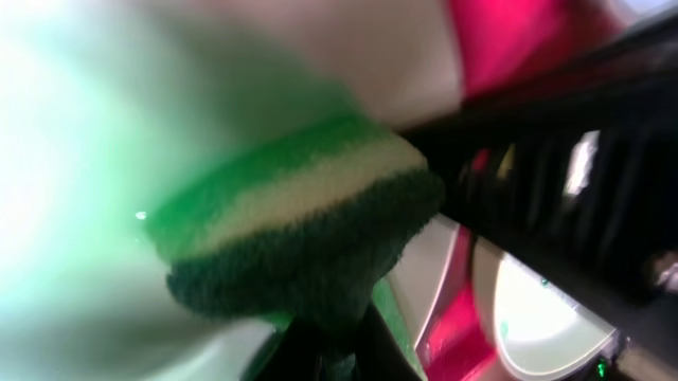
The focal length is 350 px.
The spot at pixel (432, 360) sits 7 inches from the camera.
The distance from the spot at pixel (511, 145) to the spot at pixel (346, 269) is 2 inches.
The distance separating the spot at pixel (432, 360) and the spot at pixel (87, 245) is roughly 6 inches.
In this image, the depth of the spot at pixel (511, 145) is roughly 3 inches.
Measured point to point, the spot at pixel (348, 187) and the spot at pixel (427, 79) are 2 inches apart.
Along the camera's viewing axis, the spot at pixel (346, 269) is 3 inches out.
The camera sees the spot at pixel (427, 79) at a depth of 4 inches.
In camera coordinates, the spot at pixel (348, 187) has a depth of 3 inches.
